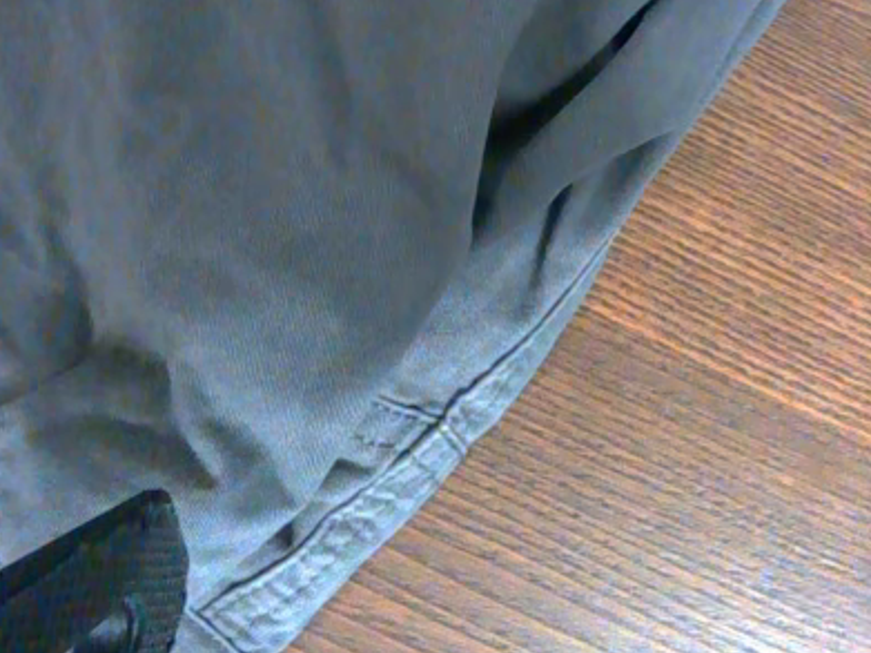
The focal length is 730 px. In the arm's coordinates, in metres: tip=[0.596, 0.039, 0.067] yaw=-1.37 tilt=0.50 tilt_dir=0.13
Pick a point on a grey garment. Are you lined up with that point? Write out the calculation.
Grey garment: pixel (159, 159)
Spot straight below the gripper: (523, 430)
Gap right in the image ≈ -0.058 m
Gap up in the image ≈ 0.051 m
Image right, in the arm's axes = (cos(yaw), sin(yaw)) = (cos(-1.37), sin(-1.37)) = (0.199, -0.980)
Image up, in the arm's axes = (-sin(yaw), cos(yaw)) = (0.980, 0.199)
Move = gap right × image right + gap up × image up = -0.058 × (0.199, -0.980) + 0.051 × (0.980, 0.199) = (0.038, 0.067) m
New position = tip + move = (0.596, 0.039) + (0.038, 0.067) = (0.634, 0.106) m
Length of the move = √(0.038² + 0.067²) = 0.077 m
Lined up (within 0.02 m)? 0.077 ≥ 0.02, so no
